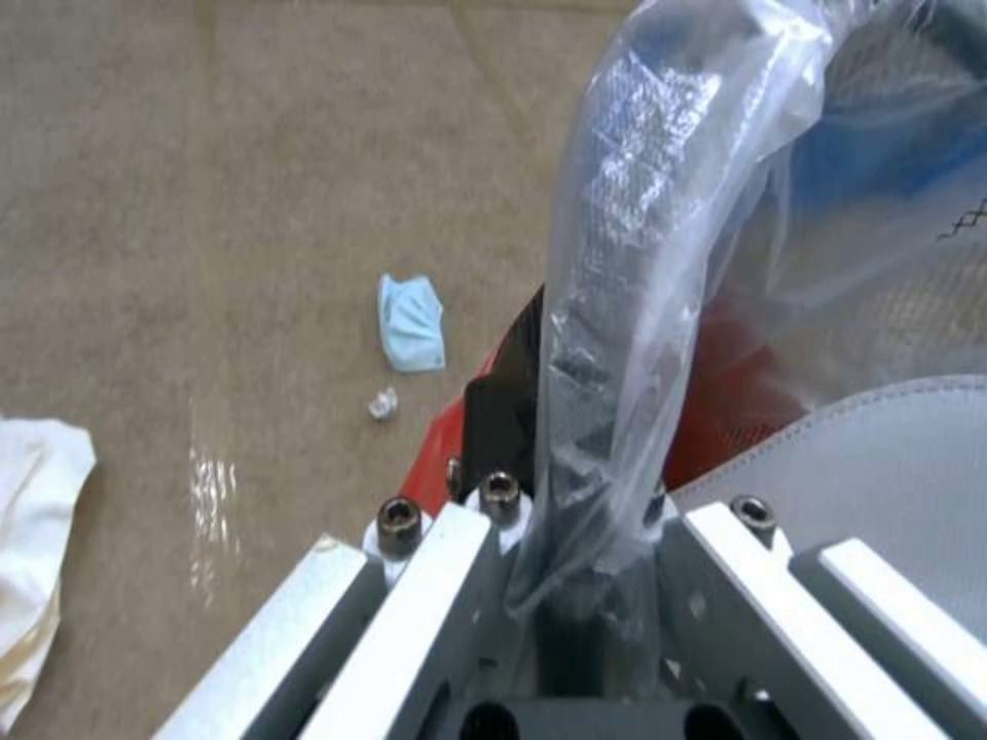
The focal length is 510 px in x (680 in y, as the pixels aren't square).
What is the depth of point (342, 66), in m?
0.977
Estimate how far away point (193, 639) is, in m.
0.444
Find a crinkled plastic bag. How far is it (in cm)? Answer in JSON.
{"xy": [772, 263], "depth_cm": 17.0}
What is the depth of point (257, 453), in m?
0.543
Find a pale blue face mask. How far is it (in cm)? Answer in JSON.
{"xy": [409, 309], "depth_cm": 63.9}
